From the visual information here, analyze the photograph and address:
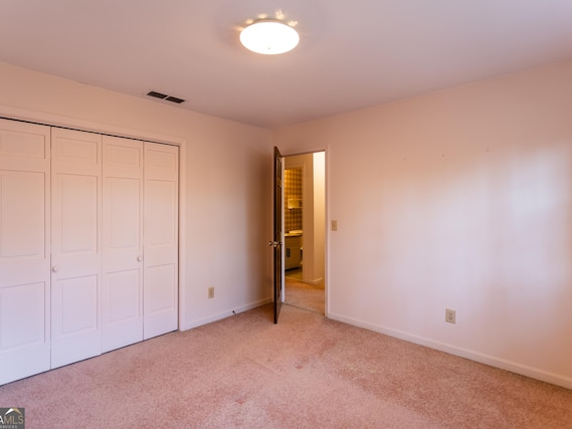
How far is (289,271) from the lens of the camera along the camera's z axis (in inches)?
262

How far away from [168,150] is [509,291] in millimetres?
3347

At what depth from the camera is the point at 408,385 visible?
94.1 inches

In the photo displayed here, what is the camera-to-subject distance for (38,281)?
98.9 inches

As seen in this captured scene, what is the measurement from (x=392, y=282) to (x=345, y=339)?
74 cm

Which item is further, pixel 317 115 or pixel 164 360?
pixel 317 115

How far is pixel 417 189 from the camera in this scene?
310 cm

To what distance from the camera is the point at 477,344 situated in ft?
9.07

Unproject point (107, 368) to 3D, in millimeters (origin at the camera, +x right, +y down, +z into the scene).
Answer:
(-1451, 1247, 2610)

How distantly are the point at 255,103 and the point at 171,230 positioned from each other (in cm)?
157

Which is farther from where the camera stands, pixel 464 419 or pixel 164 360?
pixel 164 360

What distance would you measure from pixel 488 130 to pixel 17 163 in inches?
146

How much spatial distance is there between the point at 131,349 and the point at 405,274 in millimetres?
2693

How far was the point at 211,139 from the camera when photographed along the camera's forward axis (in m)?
3.68

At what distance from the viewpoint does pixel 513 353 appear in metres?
2.59

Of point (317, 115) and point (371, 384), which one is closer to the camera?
point (371, 384)

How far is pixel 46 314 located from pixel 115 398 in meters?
0.94

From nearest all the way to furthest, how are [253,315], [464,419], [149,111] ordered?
[464,419] < [149,111] < [253,315]

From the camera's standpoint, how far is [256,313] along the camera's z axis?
157 inches

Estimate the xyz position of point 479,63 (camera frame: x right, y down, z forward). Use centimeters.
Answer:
(142, -111, 240)

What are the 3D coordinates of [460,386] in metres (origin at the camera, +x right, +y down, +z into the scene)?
(1.28, 1.25, 2.38)

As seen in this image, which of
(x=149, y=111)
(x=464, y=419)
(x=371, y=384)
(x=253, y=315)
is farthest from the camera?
(x=253, y=315)

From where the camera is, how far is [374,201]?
3401 millimetres
